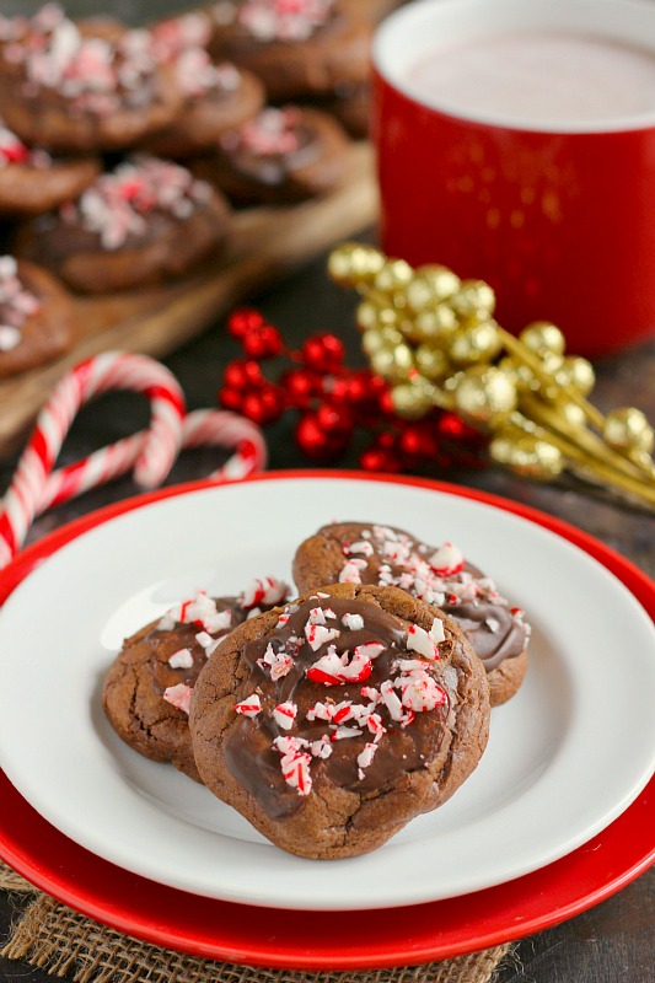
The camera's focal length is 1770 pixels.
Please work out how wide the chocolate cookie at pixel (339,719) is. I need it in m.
0.060 metres.
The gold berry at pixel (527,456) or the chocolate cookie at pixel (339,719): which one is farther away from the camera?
The gold berry.
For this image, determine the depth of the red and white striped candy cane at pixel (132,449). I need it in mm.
506 millimetres.
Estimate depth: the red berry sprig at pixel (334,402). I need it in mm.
513 millimetres.
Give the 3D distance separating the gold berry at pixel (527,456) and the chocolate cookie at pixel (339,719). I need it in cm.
14.7 centimetres.
